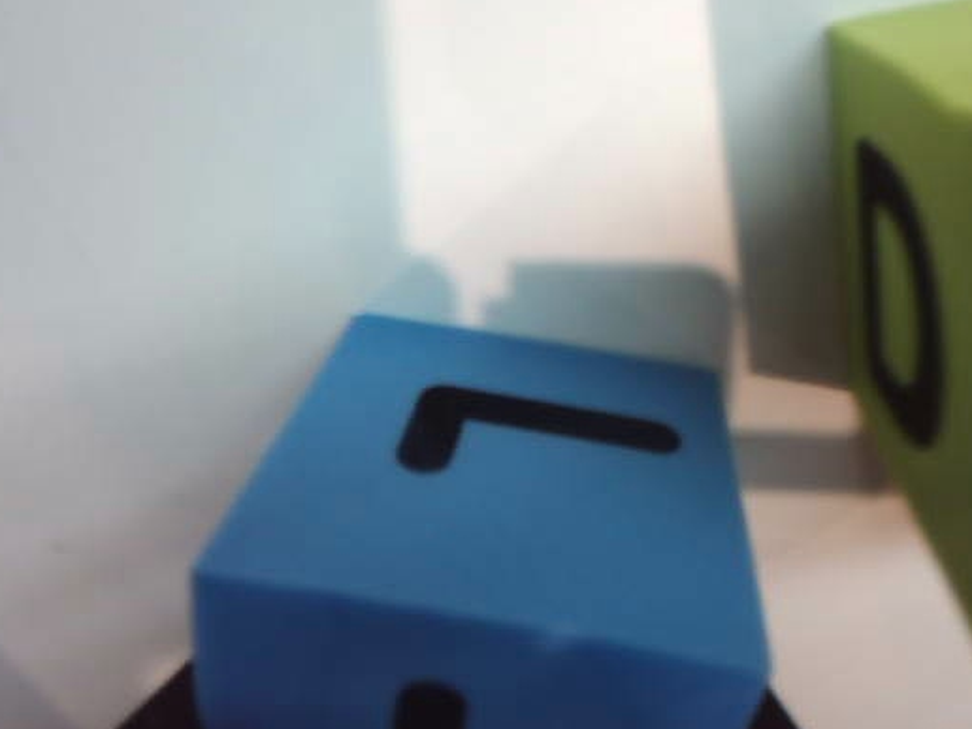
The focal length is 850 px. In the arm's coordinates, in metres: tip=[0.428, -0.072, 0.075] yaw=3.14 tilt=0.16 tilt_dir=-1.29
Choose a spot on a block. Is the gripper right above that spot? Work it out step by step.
Block: pixel (485, 537)
Where the gripper would land: (512, 460)
Gap right in the image ≈ 0.002 m
Gap up in the image ≈ 0.022 m (measured parallel to the ground, though from here the point appears below the landing spot)
Image right, in the arm's axes = (cos(yaw), sin(yaw)) = (cos(3.14), sin(3.14)) = (-1.000, 0.002)
Image up, in the arm's axes = (-sin(yaw), cos(yaw)) = (-0.002, -1.000)
Move = gap right * image right + gap up * image up = 0.002 * (-1.000, 0.002) + 0.022 * (-0.002, -1.000) = (-0.002, -0.022) m
Goal = tip + move = (0.428, -0.072) + (-0.002, -0.022) = (0.426, -0.094) m
Distance to move = sqrt((-0.002)^2 + (-0.022)^2) = 0.022 m
Lined up (within 0.02 m)? 0.022 >= 0.02, so no
